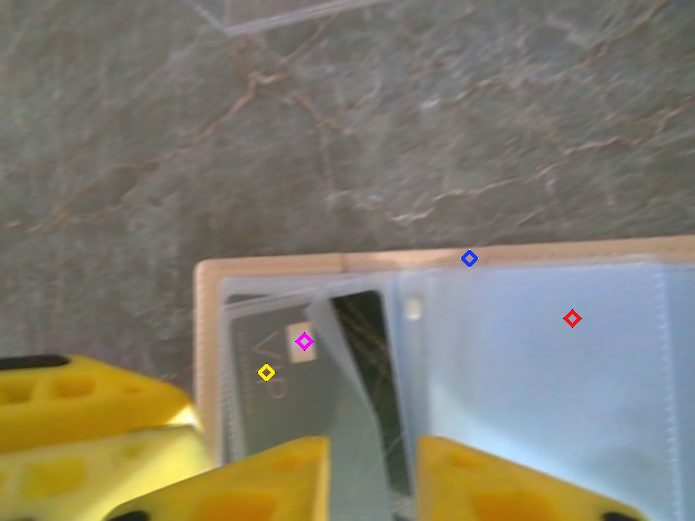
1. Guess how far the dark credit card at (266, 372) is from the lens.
15.4 centimeters
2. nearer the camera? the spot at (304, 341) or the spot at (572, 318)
The spot at (572, 318)
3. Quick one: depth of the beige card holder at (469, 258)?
12.7 centimeters
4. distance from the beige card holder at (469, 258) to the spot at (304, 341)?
5.4 centimeters
